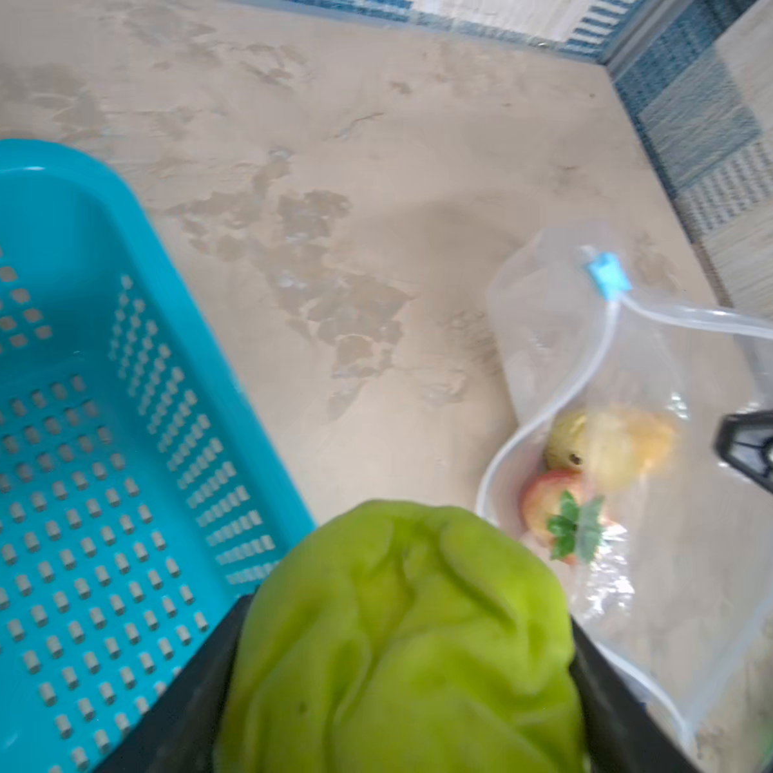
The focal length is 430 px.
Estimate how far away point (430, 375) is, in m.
0.34
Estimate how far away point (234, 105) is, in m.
0.33
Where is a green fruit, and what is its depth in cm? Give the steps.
Location: (404, 658)
Edges: (241, 637), (571, 637)
Span in pixels = 571 − 241 = 330 px
True span ≈ 5.5 cm
Depth = focal length × true span / span in pixels = 430 × 5.5 / 330 = 7.2 cm
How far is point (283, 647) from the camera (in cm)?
6.9
